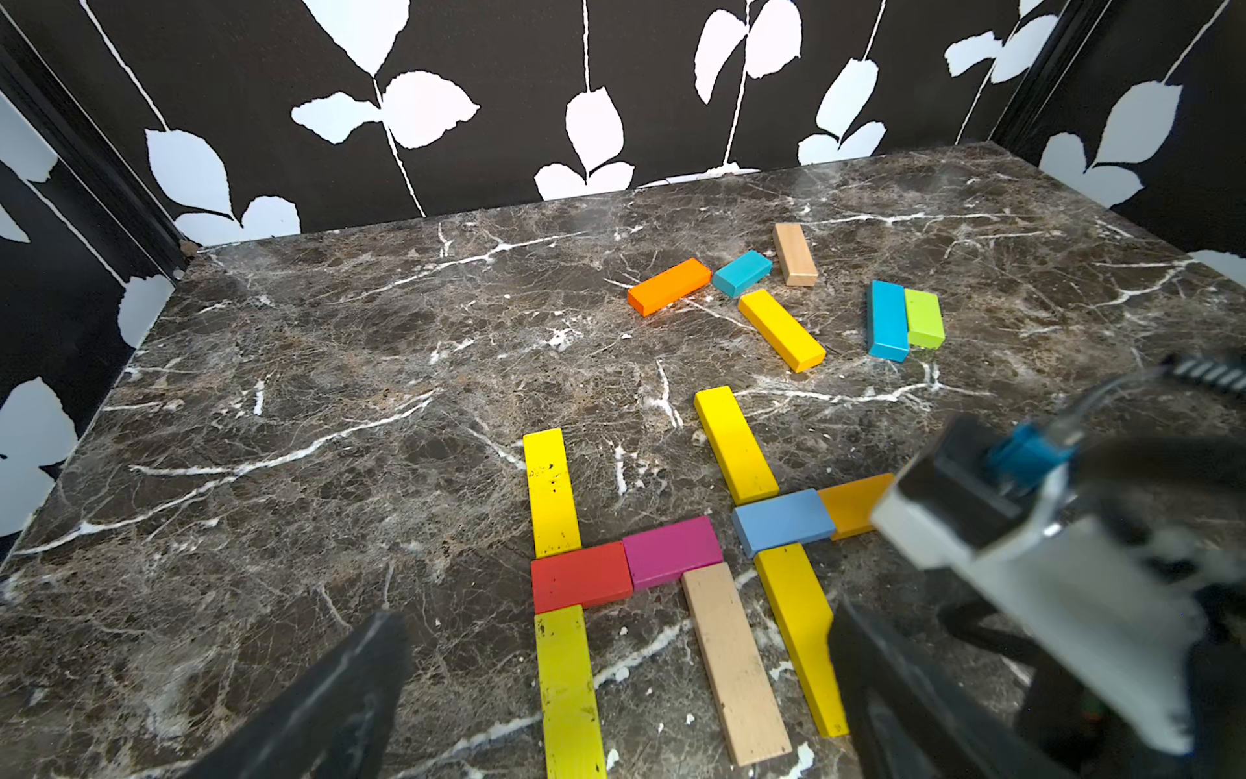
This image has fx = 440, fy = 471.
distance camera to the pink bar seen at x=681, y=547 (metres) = 0.280
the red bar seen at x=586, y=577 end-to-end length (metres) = 0.059
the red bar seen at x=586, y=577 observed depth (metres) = 0.269
